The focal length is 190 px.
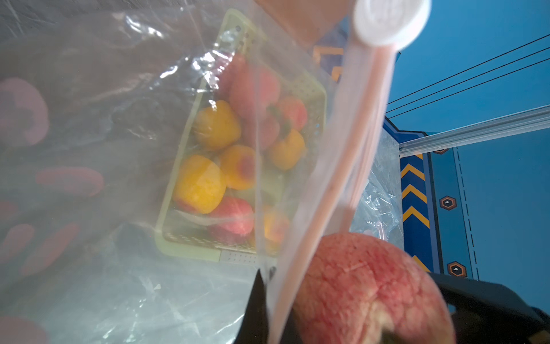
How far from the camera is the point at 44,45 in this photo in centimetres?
20.4

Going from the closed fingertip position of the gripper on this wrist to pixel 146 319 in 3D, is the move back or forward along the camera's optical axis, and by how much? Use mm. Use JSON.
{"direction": "forward", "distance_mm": 123}

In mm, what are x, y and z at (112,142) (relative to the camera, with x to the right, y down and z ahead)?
(-184, -29, 225)

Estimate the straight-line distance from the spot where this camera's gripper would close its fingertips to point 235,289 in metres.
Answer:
0.228

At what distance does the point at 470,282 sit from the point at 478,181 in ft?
2.508

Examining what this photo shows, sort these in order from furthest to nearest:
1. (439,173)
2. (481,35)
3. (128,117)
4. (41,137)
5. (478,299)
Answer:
(439,173) → (481,35) → (128,117) → (41,137) → (478,299)

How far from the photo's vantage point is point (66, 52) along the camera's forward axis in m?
0.214

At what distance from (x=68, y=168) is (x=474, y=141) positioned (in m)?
1.009

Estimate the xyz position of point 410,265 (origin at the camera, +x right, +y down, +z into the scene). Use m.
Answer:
(0.055, 0.035, 0.075)

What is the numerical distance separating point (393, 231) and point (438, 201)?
0.753ft

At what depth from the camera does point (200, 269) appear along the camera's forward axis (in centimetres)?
26.0

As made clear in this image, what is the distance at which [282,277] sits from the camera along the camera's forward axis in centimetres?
7.8

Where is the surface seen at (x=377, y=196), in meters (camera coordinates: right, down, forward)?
(0.328, 0.079, 0.585)

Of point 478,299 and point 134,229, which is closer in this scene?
point 478,299

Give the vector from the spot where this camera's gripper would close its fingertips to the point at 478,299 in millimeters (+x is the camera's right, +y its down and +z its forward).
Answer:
(100, 8, -3)

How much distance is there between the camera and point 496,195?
0.576m

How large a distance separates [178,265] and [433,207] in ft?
2.725

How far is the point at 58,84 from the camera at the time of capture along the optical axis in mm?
206

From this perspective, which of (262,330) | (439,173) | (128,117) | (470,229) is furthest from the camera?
(439,173)

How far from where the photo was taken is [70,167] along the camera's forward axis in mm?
201

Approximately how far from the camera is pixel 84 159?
0.684 feet

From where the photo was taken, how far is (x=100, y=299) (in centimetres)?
19.9

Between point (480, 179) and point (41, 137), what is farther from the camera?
point (480, 179)

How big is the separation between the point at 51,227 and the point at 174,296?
0.143 metres

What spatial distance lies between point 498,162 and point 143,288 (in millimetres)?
942

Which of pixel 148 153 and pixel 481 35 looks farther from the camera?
pixel 481 35

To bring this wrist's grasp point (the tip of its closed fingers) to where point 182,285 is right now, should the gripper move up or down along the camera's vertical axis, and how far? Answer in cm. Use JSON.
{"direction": "down", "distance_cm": 8.9}
